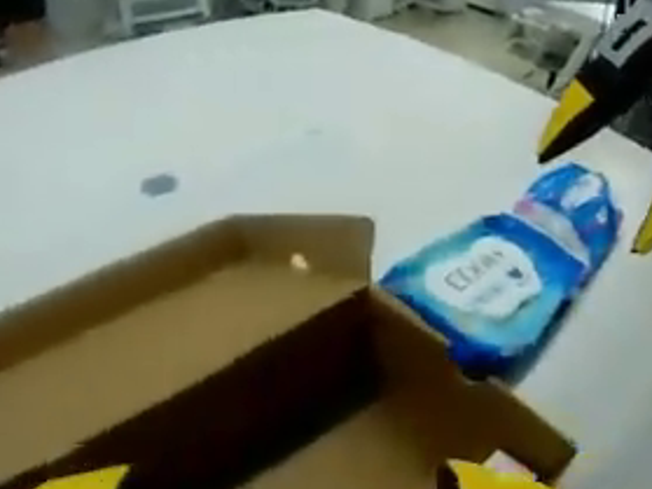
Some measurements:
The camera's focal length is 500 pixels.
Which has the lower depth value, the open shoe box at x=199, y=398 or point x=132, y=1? the open shoe box at x=199, y=398
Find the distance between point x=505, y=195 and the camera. 53.8 centimetres
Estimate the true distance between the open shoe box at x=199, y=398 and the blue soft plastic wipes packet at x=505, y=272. 26.0 centimetres
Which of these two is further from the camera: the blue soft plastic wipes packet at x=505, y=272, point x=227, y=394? the blue soft plastic wipes packet at x=505, y=272
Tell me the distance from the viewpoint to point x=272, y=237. 36.9 centimetres
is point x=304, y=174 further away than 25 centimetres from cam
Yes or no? yes
